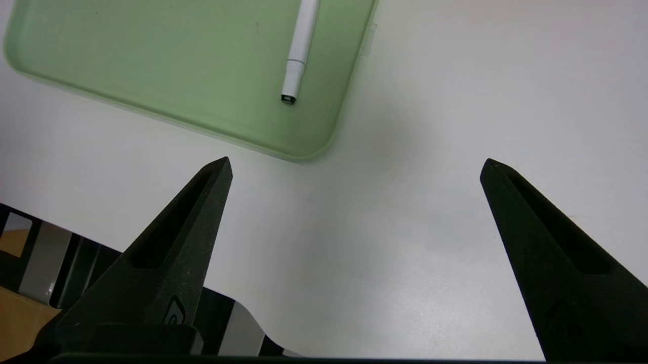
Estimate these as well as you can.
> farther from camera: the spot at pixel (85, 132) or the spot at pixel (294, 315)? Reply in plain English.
The spot at pixel (85, 132) is more distant.
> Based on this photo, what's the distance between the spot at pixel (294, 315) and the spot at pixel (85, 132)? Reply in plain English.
The distance is about 11.4 inches.
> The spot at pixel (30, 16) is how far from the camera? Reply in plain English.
Maybe 14.2 inches.
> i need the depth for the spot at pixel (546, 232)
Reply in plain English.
About 3.2 inches from the camera.
